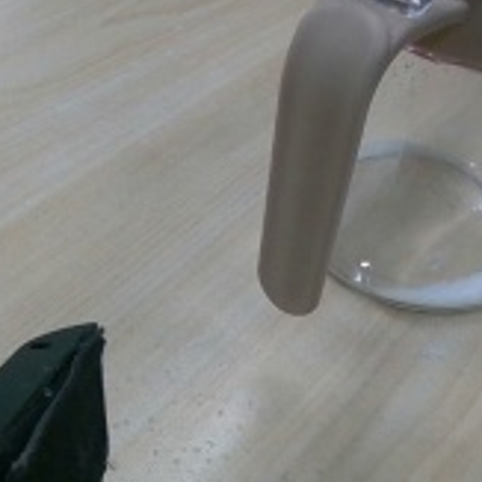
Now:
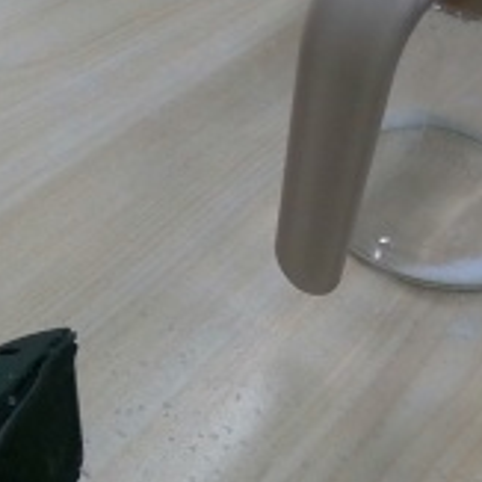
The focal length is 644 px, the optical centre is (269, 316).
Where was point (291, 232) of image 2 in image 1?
[272, 255]
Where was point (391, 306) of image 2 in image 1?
[370, 326]
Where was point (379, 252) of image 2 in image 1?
[360, 276]
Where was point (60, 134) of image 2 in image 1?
[54, 156]
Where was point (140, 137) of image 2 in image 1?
[131, 160]
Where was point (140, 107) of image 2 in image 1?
[131, 132]
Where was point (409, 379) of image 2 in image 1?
[386, 397]
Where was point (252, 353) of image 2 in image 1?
[235, 370]
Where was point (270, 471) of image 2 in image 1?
out of view
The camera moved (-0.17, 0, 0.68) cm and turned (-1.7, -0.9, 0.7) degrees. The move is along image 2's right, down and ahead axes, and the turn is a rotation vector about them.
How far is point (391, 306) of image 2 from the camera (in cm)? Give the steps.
Same point in image 1: (370, 326)
Lens distortion: small
Corrected for the turn = (370, 326) rotated by (1.7, 0.9, -0.7) degrees = (380, 306)
Parallax in x = 380 - 391 = -11 px
Pixels from centre = 380 - 269 = 111 px
Depth = (focal length · move right - pixels from centre · move ahead) / parallax = (644 · (-0.17) - 111 · 0.68) / (-11) = (-109.48 - 75.48) / (-11) = -184.96 / (-11) = 16.8 cm
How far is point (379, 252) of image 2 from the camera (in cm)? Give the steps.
Same point in image 1: (360, 276)
Lens distortion: small
Corrected for the turn = (360, 276) rotated by (1.7, 0.9, -0.7) degrees = (370, 255)
Parallax in x = 370 - 379 = -9 px, too small to triangulate
Depth ≈ 18.0 cm
